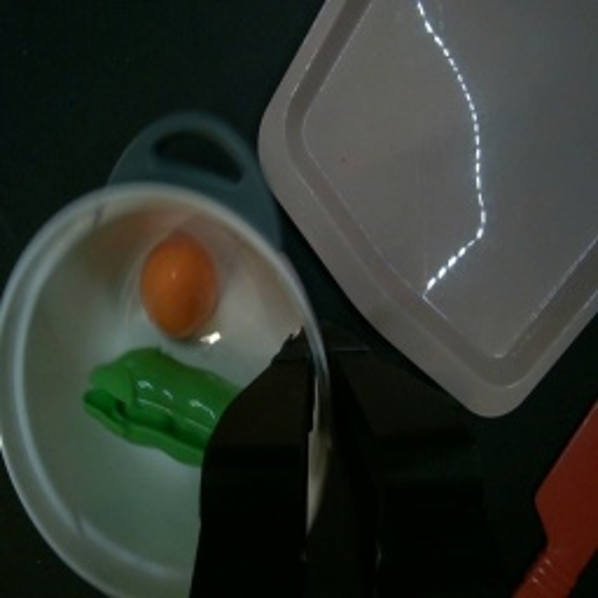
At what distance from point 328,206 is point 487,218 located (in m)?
0.070

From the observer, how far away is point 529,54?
0.149m

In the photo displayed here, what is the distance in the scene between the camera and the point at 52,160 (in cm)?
16.0

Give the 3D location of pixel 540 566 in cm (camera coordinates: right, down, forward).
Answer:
(12.1, 10.2, 18.3)

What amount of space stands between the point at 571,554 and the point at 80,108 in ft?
0.918

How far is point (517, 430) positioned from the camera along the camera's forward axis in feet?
0.567

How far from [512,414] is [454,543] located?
128 millimetres

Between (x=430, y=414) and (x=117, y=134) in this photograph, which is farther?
(x=117, y=134)

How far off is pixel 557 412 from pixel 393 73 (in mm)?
139

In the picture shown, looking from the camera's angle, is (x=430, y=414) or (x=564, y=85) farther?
(x=564, y=85)

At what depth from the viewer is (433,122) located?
6.05 inches

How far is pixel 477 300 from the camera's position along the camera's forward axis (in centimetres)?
16.3

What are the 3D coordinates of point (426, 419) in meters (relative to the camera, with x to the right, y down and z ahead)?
(0.027, 0.020, 0.078)

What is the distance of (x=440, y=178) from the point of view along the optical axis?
6.16 inches

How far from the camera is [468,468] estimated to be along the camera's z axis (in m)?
0.071

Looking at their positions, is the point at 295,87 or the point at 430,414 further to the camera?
the point at 295,87

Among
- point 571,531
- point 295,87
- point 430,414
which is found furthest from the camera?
point 571,531

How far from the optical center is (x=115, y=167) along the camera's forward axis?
15.8 centimetres

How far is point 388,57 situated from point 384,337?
8.9 centimetres

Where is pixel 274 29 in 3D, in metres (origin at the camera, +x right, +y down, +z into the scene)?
(-0.011, -0.083, 0.151)

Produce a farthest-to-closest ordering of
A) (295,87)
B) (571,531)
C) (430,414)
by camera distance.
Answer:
(571,531), (295,87), (430,414)

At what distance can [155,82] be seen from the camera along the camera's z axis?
0.154 meters

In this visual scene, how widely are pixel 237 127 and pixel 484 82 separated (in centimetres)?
10.4
